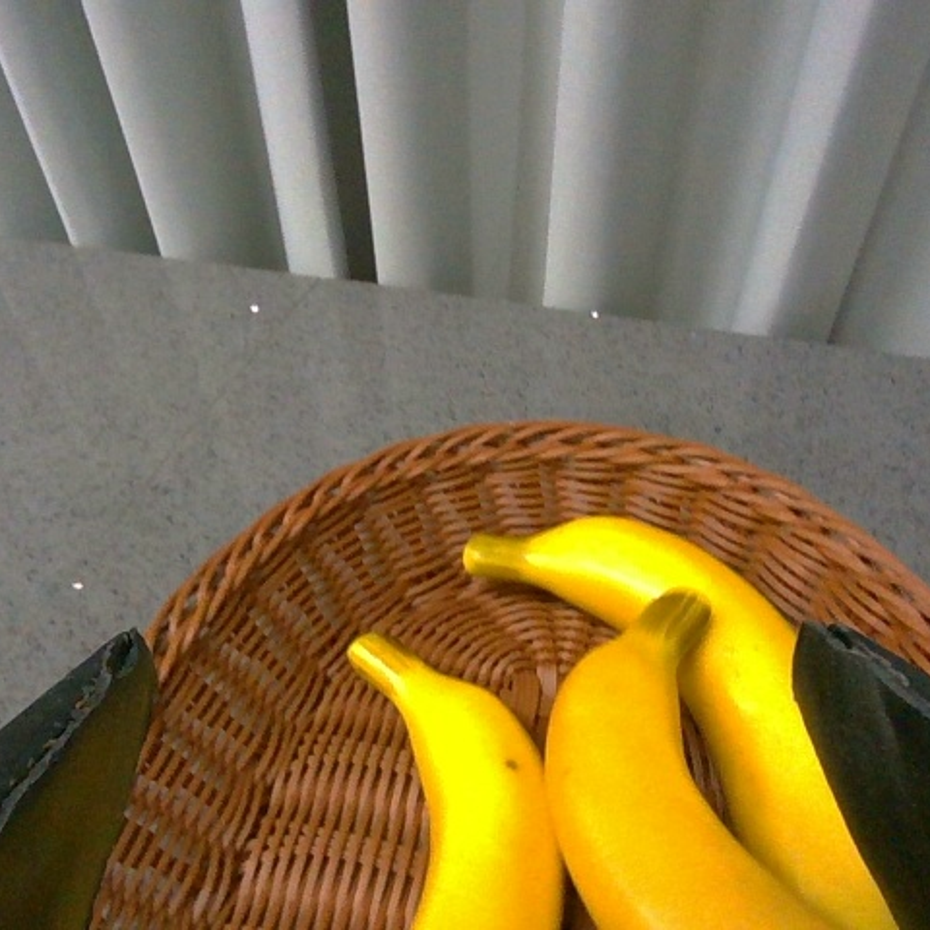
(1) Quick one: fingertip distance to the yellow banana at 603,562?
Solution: 19.0 centimetres.
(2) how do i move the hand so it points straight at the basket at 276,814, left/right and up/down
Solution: Left by 4.6 centimetres, down by 15.7 centimetres.
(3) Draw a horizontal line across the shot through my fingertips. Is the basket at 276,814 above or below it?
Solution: Below.
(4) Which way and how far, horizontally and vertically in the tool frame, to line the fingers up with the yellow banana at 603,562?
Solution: Right by 6.9 centimetres, down by 9.7 centimetres.
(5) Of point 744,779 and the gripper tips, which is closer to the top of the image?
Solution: The gripper tips.
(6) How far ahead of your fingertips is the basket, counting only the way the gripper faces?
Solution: 8.9 centimetres.
